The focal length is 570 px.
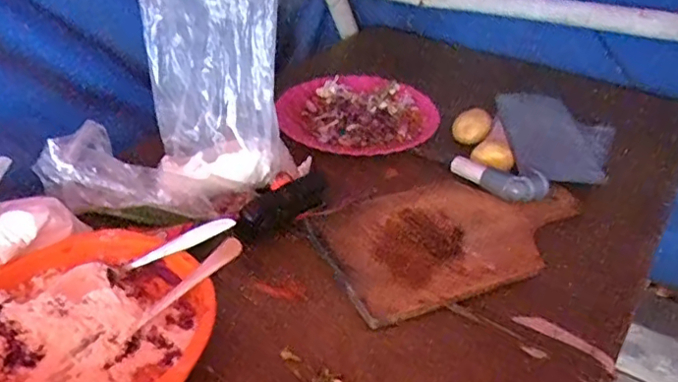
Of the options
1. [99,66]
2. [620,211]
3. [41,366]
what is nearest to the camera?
[41,366]

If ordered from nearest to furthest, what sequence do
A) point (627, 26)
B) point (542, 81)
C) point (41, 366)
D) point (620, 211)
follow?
1. point (41, 366)
2. point (627, 26)
3. point (542, 81)
4. point (620, 211)

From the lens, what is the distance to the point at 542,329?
0.520 meters

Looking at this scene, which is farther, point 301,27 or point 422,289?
point 301,27

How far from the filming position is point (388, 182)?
0.670 meters

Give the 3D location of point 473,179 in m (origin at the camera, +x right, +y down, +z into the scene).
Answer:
(0.159, -0.013, 0.679)

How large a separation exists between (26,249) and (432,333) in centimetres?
35.9

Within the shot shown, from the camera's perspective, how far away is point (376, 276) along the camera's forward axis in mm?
546

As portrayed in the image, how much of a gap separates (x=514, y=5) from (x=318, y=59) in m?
0.394

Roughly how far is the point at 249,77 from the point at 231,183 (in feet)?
0.374

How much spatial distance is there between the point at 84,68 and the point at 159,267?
0.438 metres

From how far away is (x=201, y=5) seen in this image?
56.1 cm

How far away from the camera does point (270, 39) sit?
549 millimetres

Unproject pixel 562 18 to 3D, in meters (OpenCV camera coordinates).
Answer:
(0.393, -0.303, 1.008)

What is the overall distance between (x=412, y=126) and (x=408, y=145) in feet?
0.168

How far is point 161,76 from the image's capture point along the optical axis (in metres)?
0.617

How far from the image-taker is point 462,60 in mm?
1143

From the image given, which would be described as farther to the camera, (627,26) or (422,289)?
(627,26)

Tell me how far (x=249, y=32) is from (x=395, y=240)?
25.0 centimetres

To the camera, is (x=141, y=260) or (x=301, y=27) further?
(x=301, y=27)

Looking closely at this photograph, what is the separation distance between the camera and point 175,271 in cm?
51.1

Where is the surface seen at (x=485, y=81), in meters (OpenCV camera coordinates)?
(0.294, -0.220, 1.151)

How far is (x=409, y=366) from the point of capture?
0.478 m
